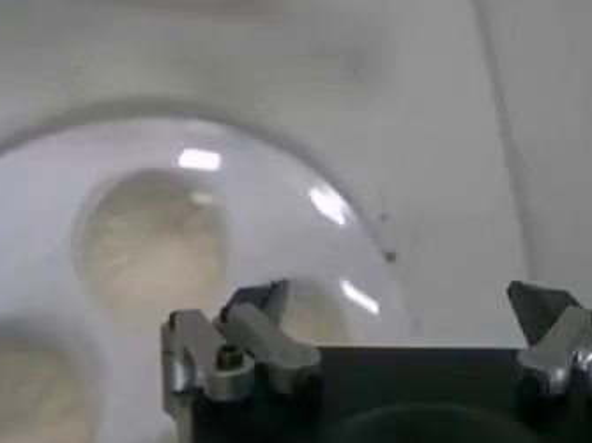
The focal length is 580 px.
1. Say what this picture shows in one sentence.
A robot gripper is held above a light surface with a white plate of pale, bun-like items on it.
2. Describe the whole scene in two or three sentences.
A shiny white plate holding pale, round, bun-like items sits on a light-coloured surface. The dark body and metallic fingers of a gripper reach in from the bottom of the view. The picture is somewhat blurry, with bright reflections along the rim of the plate.
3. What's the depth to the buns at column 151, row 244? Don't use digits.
Three hundred forty-two millimetres
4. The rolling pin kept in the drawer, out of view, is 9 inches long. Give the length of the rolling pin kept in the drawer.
9 inches
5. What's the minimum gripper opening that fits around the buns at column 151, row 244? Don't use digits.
Eighty-two millimetres
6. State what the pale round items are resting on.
The pale round items are on a white plate.
